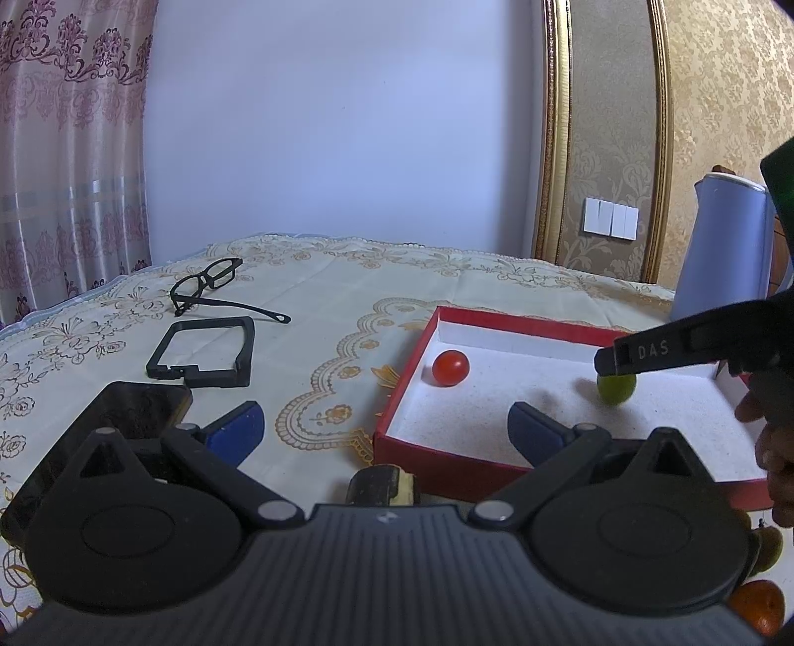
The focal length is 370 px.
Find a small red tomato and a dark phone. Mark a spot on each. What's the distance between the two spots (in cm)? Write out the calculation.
Small red tomato: pixel (450, 366), depth ~ 26.5 cm
Dark phone: pixel (142, 411), depth ~ 20.2 cm
Difference in the image plane ~ 21.2 cm
Depth difference = 26.5 - 20.2 = 6.3 cm
Total distance = sqrt(difference in the image plane**2 + depth difference**2) = sqrt(21.2**2 + 6.3**2) = 22.1 cm
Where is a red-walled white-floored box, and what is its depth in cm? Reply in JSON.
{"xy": [447, 436], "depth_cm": 21.9}
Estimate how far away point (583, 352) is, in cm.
30.3
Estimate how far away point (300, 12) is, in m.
0.79
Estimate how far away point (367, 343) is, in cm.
33.2
